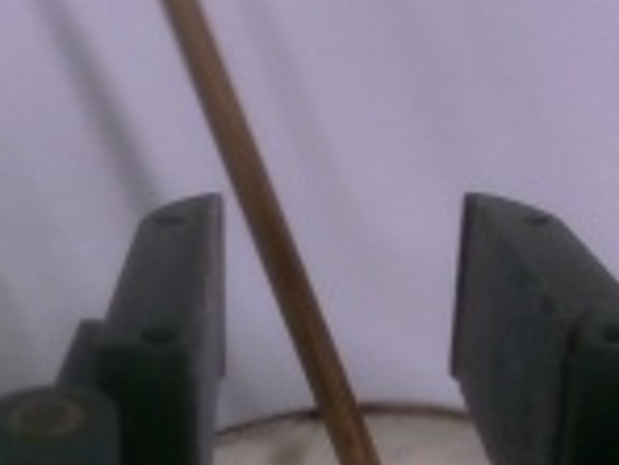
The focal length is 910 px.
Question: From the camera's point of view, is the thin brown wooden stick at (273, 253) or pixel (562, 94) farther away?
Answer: Pixel (562, 94).

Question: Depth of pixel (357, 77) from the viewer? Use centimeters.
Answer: 16.0 centimeters.

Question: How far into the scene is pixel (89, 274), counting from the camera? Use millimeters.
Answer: 144 millimeters.

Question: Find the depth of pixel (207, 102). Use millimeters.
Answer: 147 millimeters.

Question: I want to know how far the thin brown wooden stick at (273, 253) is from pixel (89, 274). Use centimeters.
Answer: 3.0 centimeters.

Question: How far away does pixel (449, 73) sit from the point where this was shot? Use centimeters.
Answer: 16.7 centimeters.

